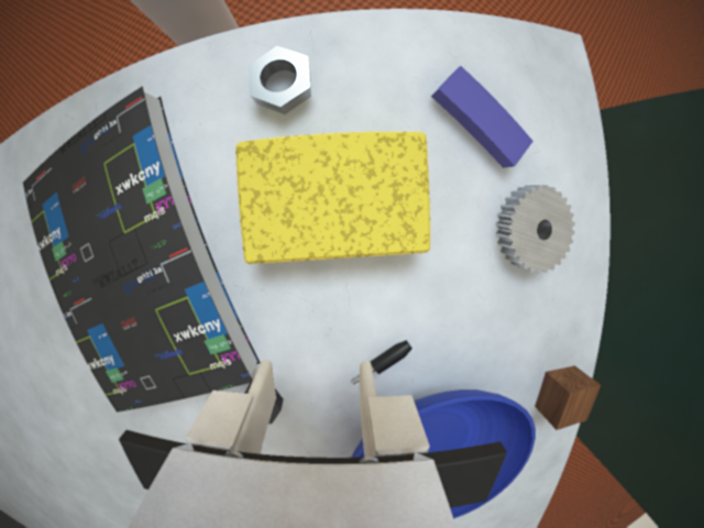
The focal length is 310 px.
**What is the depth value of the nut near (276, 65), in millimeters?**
148 millimeters

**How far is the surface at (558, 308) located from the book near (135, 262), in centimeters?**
28.6 centimeters

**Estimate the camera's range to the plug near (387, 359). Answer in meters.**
0.187 meters

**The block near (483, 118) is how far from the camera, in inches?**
6.1 inches

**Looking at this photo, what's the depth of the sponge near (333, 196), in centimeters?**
14.6 centimeters

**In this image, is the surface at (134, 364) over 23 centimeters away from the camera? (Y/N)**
N

